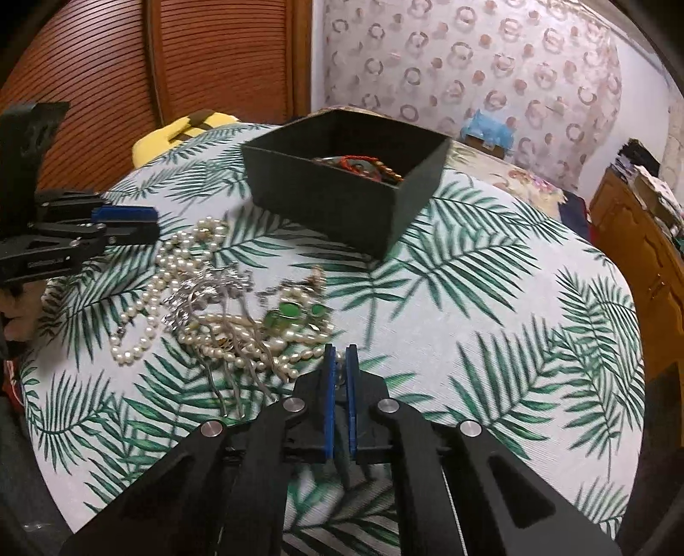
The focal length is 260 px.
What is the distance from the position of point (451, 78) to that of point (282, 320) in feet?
6.86

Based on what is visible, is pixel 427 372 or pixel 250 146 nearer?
pixel 427 372

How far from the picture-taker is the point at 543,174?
4.544ft

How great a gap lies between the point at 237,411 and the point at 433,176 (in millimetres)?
205

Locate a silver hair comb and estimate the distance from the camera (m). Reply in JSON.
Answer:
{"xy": [205, 295], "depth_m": 0.151}

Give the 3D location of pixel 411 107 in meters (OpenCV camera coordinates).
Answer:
(0.543, -1.396, 1.629)

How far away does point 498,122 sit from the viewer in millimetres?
1354

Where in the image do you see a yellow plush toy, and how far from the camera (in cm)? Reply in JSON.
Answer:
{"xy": [180, 128], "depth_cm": 51.9}

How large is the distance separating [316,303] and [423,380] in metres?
0.07

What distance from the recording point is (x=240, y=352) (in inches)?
4.93

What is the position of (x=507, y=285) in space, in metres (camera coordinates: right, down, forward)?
(0.119, -0.002, 0.162)

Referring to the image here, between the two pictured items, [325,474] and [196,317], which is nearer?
[325,474]

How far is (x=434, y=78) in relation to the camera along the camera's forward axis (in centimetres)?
136.4

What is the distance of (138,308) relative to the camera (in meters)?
0.14

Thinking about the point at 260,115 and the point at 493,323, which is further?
the point at 260,115

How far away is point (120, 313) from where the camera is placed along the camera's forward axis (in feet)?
0.46

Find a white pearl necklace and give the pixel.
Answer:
(171, 265)

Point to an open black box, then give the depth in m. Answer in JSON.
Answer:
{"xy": [325, 205], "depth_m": 0.163}

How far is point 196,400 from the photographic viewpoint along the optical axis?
112 millimetres

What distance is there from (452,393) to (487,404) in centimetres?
2.2

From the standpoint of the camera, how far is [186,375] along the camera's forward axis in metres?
0.12

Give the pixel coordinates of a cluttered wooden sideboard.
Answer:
(641, 240)
